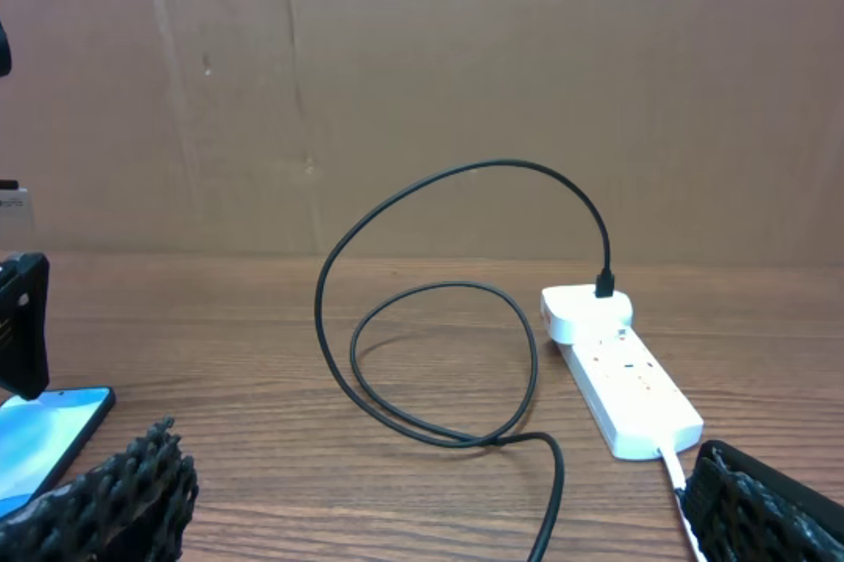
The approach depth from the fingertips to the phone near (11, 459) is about 6.7 in.
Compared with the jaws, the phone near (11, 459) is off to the left.
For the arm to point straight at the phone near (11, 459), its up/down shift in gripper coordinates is 6.6 in down.
